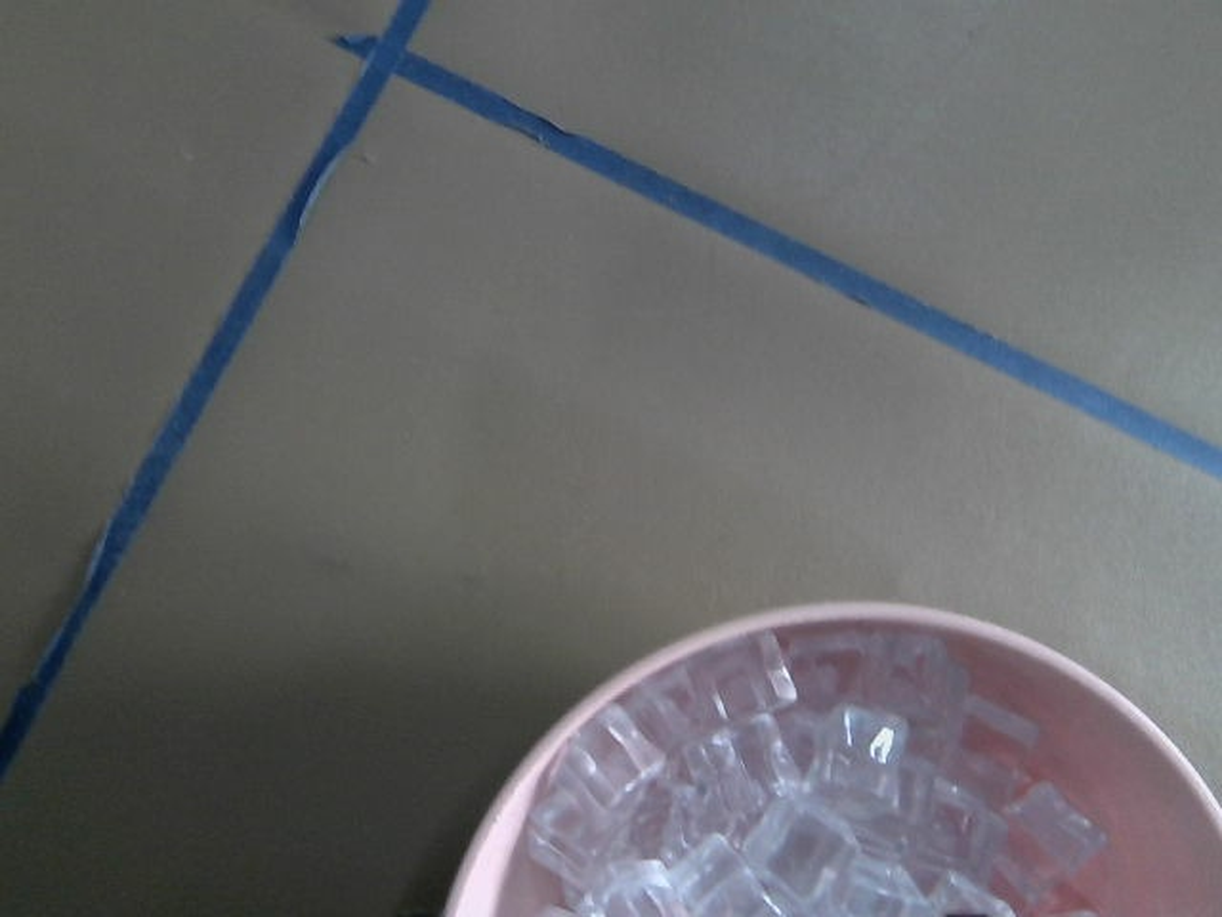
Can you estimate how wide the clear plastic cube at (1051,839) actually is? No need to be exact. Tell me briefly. About 3 centimetres.
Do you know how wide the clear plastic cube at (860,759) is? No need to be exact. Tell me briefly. Approximately 2 centimetres.
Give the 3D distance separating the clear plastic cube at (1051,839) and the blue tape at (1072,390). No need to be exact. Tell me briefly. They're about 15 centimetres apart.
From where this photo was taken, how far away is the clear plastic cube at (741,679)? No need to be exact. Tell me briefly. Depth: 25 centimetres.
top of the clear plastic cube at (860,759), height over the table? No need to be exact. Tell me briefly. Its top is 7 centimetres up.
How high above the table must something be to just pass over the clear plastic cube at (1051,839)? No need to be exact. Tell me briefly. It reaches 5 centimetres.
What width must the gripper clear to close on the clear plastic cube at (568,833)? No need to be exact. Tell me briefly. I'd put it at 2 centimetres.
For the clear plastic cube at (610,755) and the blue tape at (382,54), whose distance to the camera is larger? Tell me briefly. Probably the blue tape.
